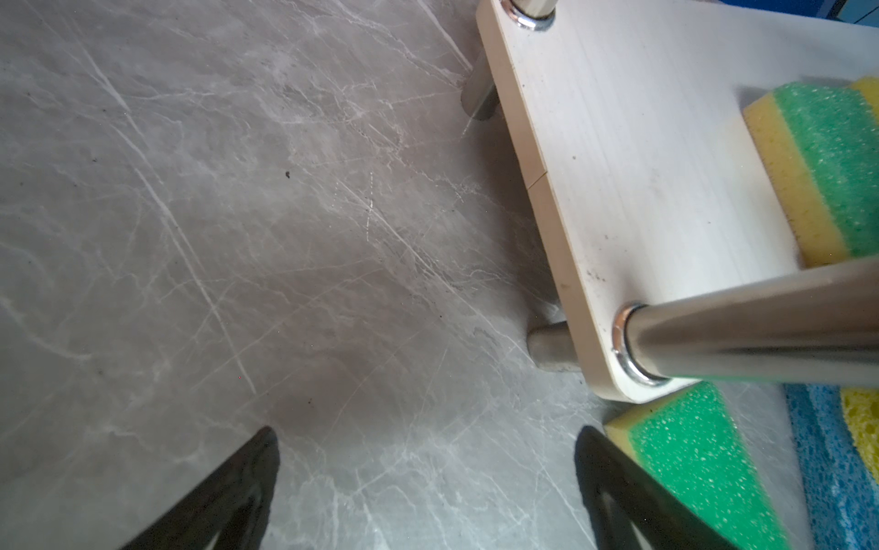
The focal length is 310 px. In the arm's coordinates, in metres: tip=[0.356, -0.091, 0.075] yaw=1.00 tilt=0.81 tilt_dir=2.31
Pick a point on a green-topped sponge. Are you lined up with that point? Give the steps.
Green-topped sponge: at (675, 434)
Where the gripper would land, going straight down: (392, 421)
Gap right in the image ≈ 0.150 m
Gap up in the image ≈ -0.010 m
Image right, in the arm's axes = (cos(yaw), sin(yaw)) = (cos(1.00), sin(1.00)) = (0.540, 0.841)
Image up, in the arm's axes = (-sin(yaw), cos(yaw)) = (-0.841, 0.540)
Move = gap right · image right + gap up · image up = 0.150 · (0.540, 0.841) + (-0.010) · (-0.841, 0.540) = (0.089, 0.121) m
Target = tip + move = (0.356, -0.091) + (0.089, 0.121) = (0.445, 0.030) m
Length of the move = √(0.089² + 0.121²) = 0.150 m
Lined up (within 0.02 m)? 0.150 ≥ 0.02, so no
